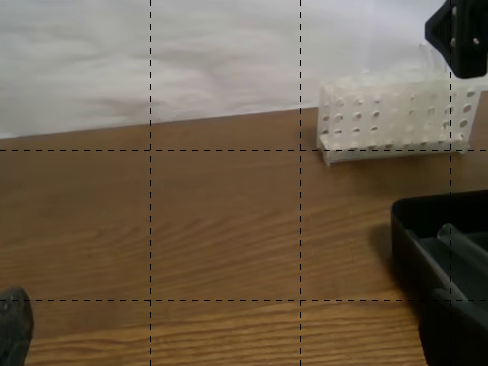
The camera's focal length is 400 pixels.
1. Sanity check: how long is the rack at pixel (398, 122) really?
0.183 metres
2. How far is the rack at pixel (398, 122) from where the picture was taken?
0.466 metres
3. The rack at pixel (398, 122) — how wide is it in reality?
0.103 metres
